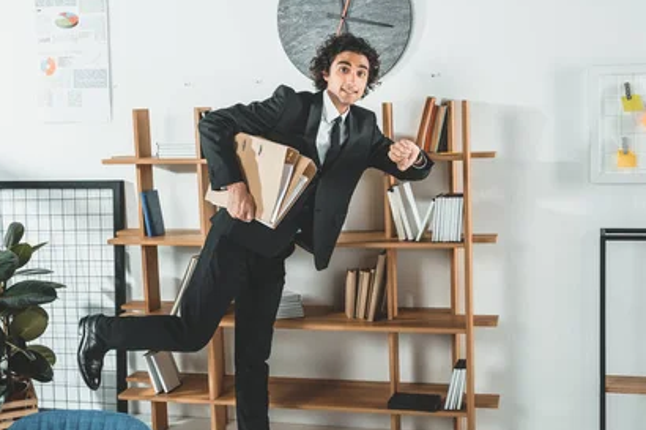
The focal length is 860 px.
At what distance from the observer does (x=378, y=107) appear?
13.3 ft

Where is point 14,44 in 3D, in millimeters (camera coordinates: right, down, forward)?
(-1576, -872, 4536)

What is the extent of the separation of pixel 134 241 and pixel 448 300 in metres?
1.49

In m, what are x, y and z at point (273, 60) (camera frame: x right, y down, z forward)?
(-0.24, -0.74, 4.16)

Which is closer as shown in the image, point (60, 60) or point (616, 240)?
point (616, 240)

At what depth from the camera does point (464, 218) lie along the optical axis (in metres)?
3.69

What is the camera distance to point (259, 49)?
417 centimetres

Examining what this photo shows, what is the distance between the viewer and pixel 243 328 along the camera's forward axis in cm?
374

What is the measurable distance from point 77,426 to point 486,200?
7.69ft

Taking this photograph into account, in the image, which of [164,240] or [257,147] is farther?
[164,240]

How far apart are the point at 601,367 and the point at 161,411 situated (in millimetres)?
2145

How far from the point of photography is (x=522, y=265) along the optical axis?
396cm

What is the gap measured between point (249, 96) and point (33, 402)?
172cm

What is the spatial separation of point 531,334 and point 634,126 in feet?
3.46

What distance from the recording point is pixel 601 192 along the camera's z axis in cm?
382

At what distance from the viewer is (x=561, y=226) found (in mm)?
3884

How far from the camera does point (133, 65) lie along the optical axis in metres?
4.37

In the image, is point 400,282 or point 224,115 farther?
point 400,282

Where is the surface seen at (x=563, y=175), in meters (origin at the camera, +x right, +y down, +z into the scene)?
(1.09, -0.18, 3.86)

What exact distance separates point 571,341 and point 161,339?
1.84 metres

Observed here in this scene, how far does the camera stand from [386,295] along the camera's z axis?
395cm
